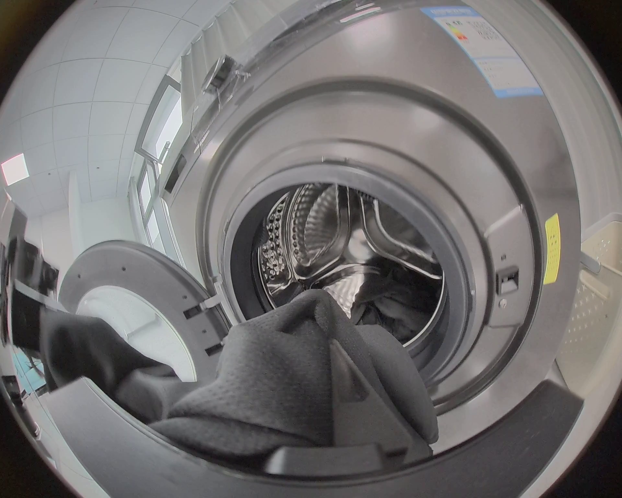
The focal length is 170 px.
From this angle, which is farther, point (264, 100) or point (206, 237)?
point (206, 237)

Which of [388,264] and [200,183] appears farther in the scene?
[388,264]

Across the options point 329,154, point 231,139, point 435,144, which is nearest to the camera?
point 435,144

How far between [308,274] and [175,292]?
1.249 feet

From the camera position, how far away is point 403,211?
11.6 centimetres

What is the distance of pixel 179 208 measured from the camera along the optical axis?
0.28m

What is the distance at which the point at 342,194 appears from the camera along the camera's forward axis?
0.42 metres

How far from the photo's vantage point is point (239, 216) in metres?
0.20

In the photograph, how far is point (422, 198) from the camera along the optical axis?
0.11 m

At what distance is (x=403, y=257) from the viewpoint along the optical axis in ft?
1.26

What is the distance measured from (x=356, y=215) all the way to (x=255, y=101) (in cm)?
32.5

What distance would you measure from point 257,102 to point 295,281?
49.8 cm

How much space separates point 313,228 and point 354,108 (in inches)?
15.43

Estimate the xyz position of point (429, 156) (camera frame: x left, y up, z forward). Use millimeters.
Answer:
(-88, 69, 99)

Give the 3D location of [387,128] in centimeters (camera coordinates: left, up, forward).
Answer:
(-5.9, 9.3, 10.6)

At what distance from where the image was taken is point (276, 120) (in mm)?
142

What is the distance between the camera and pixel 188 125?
201 mm

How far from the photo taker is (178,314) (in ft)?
0.75

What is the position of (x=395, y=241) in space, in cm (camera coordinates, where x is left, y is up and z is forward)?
(-20.3, 2.0, 38.1)

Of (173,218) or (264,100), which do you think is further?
(173,218)

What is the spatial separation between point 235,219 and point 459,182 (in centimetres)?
23.3

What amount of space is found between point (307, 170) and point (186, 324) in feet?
0.98

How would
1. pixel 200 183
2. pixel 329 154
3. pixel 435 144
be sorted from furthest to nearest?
pixel 200 183, pixel 329 154, pixel 435 144
